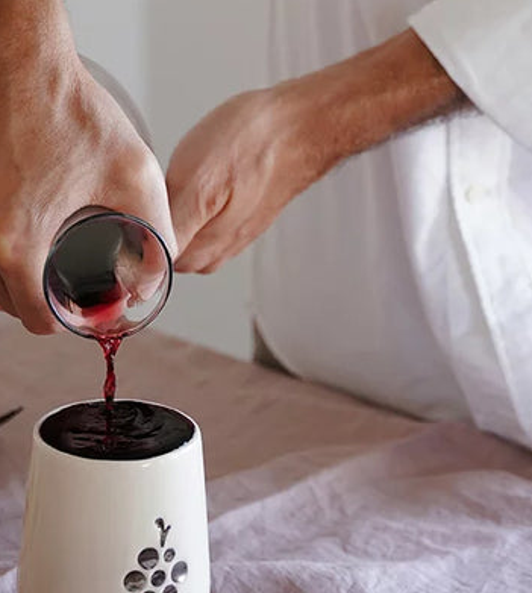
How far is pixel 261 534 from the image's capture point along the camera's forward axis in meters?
0.94

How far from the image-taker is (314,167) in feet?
3.32

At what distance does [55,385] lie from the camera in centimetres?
117

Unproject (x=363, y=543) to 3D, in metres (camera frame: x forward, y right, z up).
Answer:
(0.93, 0.06, -0.15)

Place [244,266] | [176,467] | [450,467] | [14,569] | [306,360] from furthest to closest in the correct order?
[244,266] → [306,360] → [450,467] → [14,569] → [176,467]

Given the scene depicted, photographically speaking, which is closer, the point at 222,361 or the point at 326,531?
the point at 326,531

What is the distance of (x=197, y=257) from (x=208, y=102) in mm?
1760

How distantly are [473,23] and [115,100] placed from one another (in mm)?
283

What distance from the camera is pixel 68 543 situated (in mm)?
689

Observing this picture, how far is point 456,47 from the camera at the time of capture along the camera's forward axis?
3.31 feet

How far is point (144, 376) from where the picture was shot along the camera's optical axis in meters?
1.20

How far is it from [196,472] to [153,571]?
47 mm

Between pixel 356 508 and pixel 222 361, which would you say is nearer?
pixel 356 508

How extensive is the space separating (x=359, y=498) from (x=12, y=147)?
0.34 m

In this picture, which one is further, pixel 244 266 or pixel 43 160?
pixel 244 266

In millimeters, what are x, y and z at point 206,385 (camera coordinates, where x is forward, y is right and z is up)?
(1180, -45, -68)

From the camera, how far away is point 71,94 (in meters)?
0.82

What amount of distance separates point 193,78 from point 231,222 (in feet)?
5.89

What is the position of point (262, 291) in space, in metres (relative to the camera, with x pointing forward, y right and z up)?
(1.33, 0.00, 0.00)

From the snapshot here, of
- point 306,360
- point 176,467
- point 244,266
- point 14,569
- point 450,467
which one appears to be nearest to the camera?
point 176,467

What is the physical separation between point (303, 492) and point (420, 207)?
0.78 feet

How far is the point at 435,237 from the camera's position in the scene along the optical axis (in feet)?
3.65

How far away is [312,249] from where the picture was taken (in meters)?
1.28
